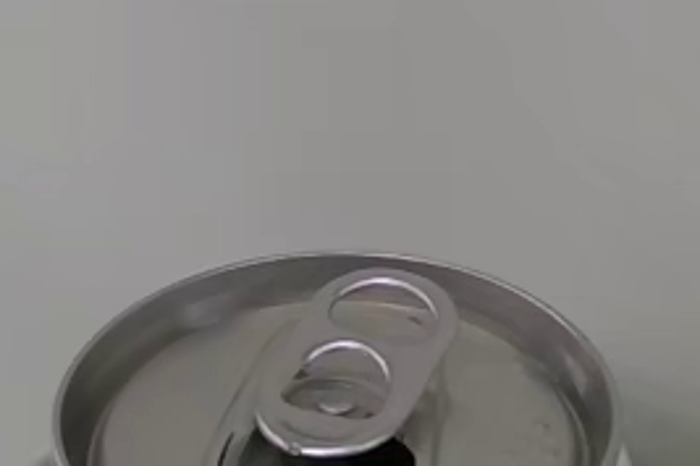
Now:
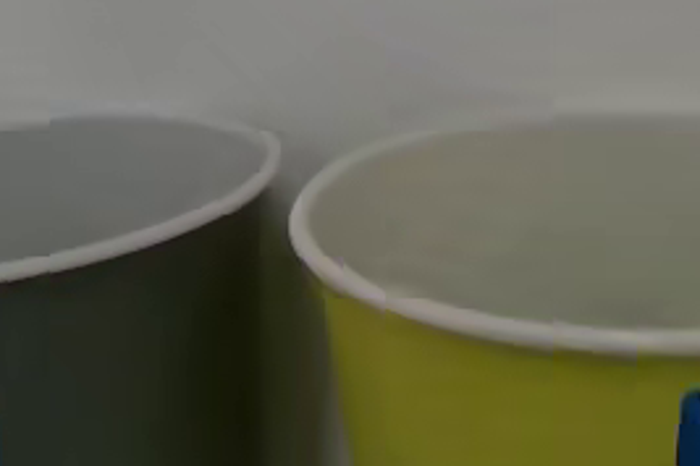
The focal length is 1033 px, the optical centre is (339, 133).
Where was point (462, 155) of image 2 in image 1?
out of view
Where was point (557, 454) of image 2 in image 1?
out of view
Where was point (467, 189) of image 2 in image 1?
out of view
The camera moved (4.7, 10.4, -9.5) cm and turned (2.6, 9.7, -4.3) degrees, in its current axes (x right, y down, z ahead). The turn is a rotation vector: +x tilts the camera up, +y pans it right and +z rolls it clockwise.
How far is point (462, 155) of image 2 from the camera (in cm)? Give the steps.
Match in image 1: out of view, so can't triangulate
Estimated depth ≈ 39.6 cm
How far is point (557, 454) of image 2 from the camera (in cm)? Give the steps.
Match in image 1: out of view, so can't triangulate
Estimated depth ≈ 23.7 cm
